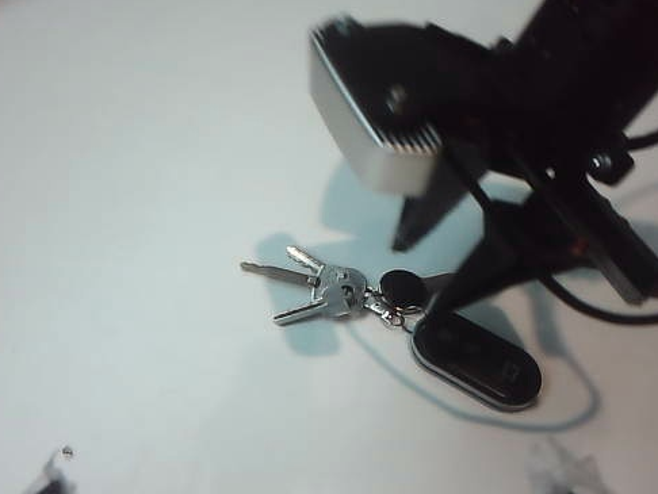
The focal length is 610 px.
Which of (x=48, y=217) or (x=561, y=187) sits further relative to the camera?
(x=48, y=217)

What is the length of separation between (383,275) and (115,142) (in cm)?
18.8

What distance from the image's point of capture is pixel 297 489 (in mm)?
263

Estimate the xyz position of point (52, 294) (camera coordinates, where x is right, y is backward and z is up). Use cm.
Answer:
(-13.7, -31.5, -2.4)

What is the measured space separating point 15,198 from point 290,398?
0.637ft

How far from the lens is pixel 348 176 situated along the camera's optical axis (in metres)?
0.391

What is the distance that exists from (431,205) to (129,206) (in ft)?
0.582

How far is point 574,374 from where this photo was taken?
0.312 metres

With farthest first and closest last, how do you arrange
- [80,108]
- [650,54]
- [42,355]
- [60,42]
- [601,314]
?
[60,42] → [80,108] → [601,314] → [42,355] → [650,54]

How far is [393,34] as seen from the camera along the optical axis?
0.678 ft

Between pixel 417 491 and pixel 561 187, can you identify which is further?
pixel 417 491

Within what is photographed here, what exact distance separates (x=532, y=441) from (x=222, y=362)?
0.153 metres

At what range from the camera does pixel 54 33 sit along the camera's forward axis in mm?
453

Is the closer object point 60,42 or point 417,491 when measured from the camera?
point 417,491

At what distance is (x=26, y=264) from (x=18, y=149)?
3.48 inches

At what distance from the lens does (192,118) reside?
41.0 cm

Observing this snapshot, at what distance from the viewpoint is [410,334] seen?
317mm

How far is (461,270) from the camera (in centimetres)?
27.1

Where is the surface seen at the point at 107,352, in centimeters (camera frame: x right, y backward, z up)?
(-10.5, -29.8, -5.0)

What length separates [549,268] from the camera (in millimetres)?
253

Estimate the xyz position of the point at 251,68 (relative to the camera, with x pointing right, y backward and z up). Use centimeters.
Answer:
(-5.6, -45.2, 12.9)

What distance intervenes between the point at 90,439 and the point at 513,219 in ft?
0.657

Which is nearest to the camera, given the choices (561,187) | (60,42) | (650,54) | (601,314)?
(650,54)
